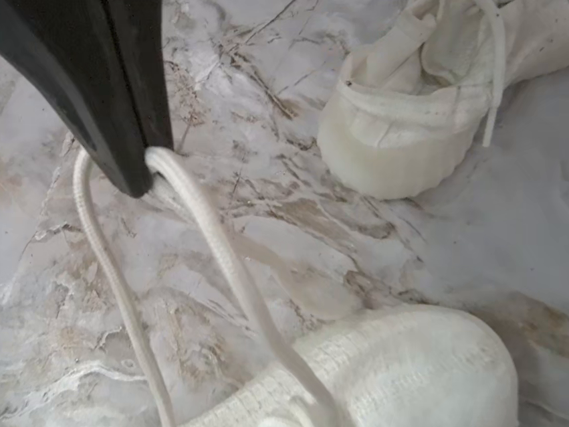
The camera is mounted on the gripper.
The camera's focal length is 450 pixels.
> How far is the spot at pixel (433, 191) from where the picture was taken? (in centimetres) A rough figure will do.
The spot at pixel (433, 191) sits 28 centimetres from the camera.
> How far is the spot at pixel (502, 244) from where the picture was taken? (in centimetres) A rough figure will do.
In camera coordinates, the spot at pixel (502, 244) has a depth of 27 centimetres.
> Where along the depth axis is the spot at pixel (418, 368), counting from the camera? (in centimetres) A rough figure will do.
The range from the camera to the spot at pixel (418, 368) is 22 centimetres.
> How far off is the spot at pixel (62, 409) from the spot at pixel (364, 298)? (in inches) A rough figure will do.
A string stretched from the spot at pixel (364, 298) to the spot at pixel (62, 409) would measure 7 inches.
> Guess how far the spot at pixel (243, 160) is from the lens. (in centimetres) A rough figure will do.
The spot at pixel (243, 160) appears at a camera distance of 30 centimetres.
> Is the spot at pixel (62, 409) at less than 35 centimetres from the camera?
Yes
